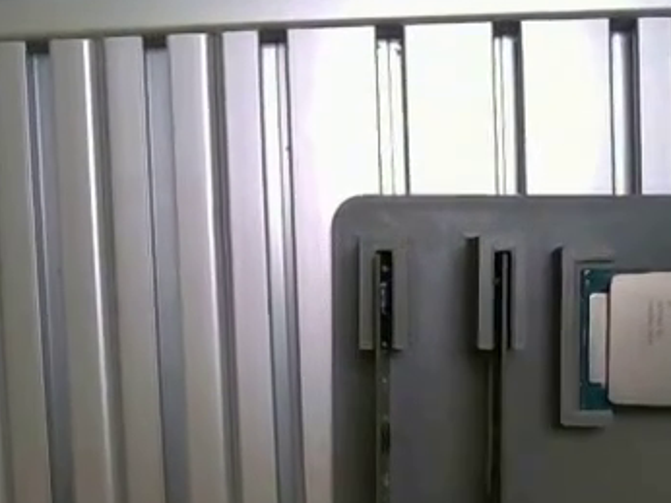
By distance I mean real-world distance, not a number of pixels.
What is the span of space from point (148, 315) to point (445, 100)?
0.414 ft

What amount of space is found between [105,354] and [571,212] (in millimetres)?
166

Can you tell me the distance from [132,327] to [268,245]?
2.16 inches

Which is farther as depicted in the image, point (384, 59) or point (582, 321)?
point (384, 59)

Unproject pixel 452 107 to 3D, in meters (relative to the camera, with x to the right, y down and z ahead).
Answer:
(0.040, -0.049, 0.267)

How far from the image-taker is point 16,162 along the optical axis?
272 millimetres

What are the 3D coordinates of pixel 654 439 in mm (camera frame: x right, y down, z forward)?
(107, 63, 247)

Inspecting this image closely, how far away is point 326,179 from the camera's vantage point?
26.7cm

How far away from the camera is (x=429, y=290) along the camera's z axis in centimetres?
25.5

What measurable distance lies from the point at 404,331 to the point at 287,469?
68 millimetres

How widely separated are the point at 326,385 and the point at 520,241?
8.2 centimetres

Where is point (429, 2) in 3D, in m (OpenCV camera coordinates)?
(0.032, -0.084, 0.270)

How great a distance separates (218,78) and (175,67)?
15mm

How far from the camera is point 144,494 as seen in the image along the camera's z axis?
260 millimetres

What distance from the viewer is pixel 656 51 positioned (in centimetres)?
26.6

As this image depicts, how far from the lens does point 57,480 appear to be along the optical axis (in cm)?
26.3

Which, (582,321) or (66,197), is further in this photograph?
(66,197)

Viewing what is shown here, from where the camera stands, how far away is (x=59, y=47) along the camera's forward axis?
0.274 m

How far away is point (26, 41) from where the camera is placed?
275 mm

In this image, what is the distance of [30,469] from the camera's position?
0.262 metres
